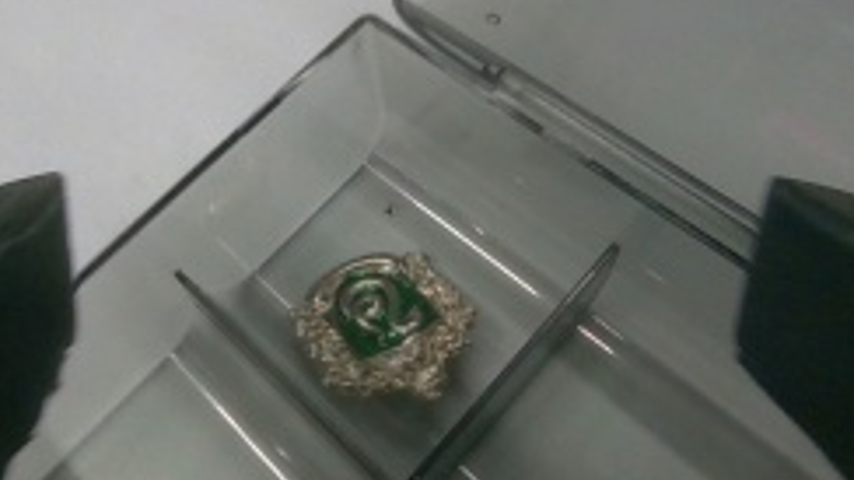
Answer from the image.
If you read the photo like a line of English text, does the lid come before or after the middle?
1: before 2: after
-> 2: after
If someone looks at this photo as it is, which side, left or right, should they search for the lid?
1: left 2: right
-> 2: right
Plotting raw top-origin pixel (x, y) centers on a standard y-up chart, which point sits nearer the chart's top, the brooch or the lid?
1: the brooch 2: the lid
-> 1: the brooch
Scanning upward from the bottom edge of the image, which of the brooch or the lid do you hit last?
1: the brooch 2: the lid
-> 2: the lid
